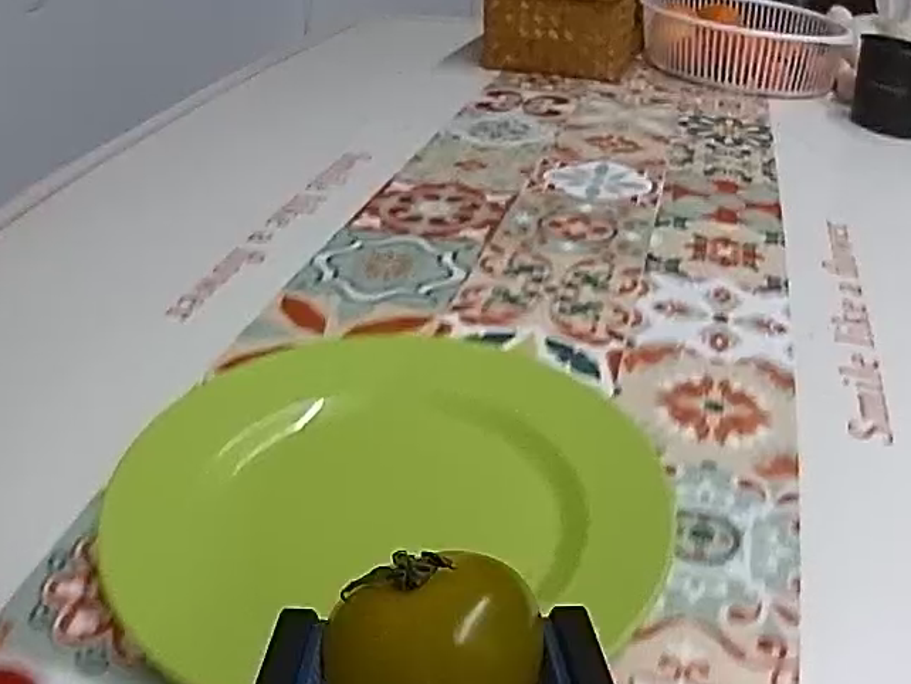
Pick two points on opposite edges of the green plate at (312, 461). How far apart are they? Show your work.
True size ≈ 21.9 cm
Edges: (96, 542), (664, 472)
Size in the image = √((664 - 96)² + (542 - 472)²) = 572 px
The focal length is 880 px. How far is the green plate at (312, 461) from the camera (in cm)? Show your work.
Distance = focal length × true size / size in the image = 880 × 21.9 / 572 = 33.7 cm
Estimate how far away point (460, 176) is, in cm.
64.5
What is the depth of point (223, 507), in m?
0.343
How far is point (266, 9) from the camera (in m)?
1.805
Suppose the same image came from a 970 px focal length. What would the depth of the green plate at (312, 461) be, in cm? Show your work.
Distance = focal length × true size / size in the image = 970 × 21.9 / 572 = 37.1 cm
